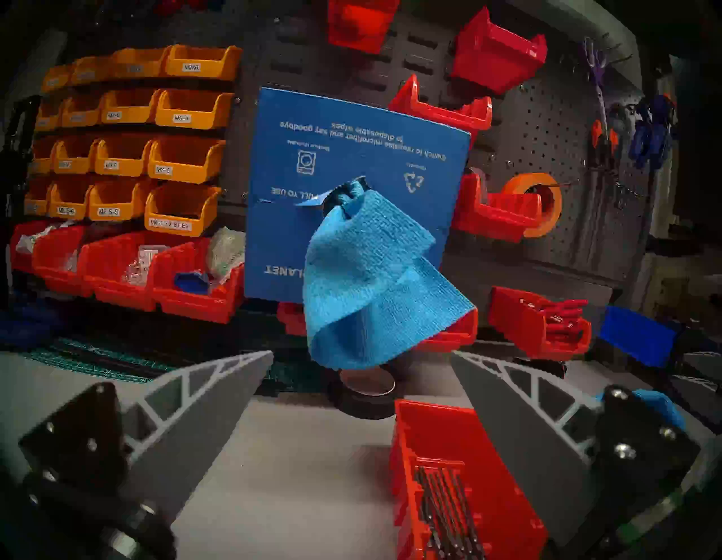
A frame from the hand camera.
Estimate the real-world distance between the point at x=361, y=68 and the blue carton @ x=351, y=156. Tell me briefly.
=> approx 314 mm
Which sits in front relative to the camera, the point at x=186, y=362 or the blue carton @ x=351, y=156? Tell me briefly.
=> It's the blue carton @ x=351, y=156.
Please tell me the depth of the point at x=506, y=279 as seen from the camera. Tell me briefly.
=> Approximately 545 mm.
